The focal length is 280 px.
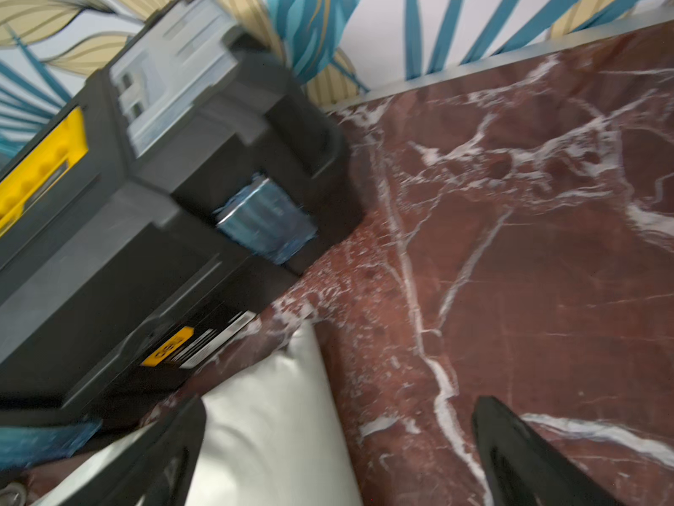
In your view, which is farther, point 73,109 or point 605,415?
point 73,109

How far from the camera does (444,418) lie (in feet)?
0.741

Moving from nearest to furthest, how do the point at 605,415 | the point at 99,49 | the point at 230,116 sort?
the point at 230,116 < the point at 605,415 < the point at 99,49

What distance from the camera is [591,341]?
20.8cm

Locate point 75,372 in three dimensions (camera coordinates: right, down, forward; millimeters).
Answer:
(-197, 84, 215)

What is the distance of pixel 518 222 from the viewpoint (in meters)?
0.253

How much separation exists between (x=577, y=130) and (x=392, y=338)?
0.809 feet

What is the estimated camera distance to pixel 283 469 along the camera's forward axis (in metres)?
0.187

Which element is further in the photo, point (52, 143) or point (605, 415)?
point (52, 143)

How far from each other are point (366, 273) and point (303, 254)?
2.64 inches

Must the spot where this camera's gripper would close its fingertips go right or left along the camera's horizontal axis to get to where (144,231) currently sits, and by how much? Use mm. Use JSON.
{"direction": "left", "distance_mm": 118}

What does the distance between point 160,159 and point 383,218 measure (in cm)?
20.6

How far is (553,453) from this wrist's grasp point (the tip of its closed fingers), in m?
0.058

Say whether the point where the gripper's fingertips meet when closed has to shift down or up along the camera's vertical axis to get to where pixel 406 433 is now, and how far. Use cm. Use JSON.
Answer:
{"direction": "down", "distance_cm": 8.7}

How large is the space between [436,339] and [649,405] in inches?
5.32

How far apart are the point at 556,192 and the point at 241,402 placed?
0.307 metres

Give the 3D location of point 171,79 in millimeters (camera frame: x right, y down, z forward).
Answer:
(-108, -106, 184)

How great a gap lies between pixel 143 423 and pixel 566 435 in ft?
1.340

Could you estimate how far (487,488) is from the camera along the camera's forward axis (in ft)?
0.666

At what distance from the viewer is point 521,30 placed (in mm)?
317

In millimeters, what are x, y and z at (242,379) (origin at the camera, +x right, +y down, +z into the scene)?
(-72, 90, 219)

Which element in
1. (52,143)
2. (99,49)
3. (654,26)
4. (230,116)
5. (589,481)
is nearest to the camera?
(589,481)

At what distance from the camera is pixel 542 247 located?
0.785 feet

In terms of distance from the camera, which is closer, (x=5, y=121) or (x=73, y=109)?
(x=73, y=109)

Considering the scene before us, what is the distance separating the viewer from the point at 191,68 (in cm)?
17.9

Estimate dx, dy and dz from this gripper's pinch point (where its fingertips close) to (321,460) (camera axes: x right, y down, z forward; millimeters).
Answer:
(-11, 82, 99)

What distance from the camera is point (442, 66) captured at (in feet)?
1.181
